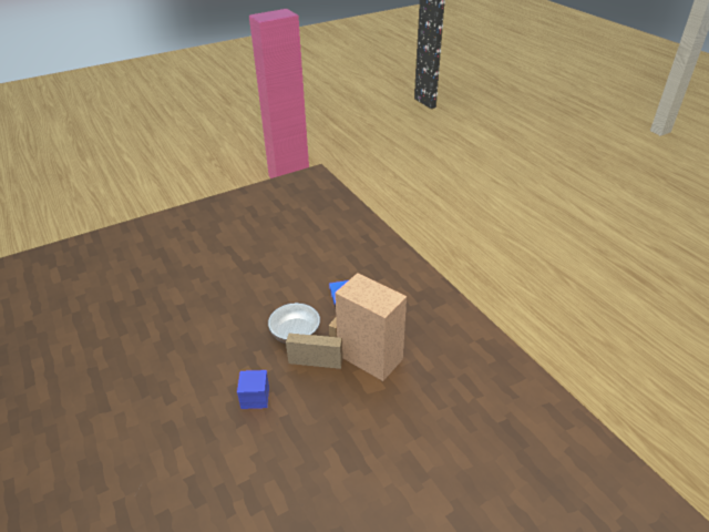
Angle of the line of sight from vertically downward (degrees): 50
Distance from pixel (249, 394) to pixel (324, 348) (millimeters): 138
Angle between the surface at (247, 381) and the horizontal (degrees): 0
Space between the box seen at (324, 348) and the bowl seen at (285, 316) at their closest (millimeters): 8
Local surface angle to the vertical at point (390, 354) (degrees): 0
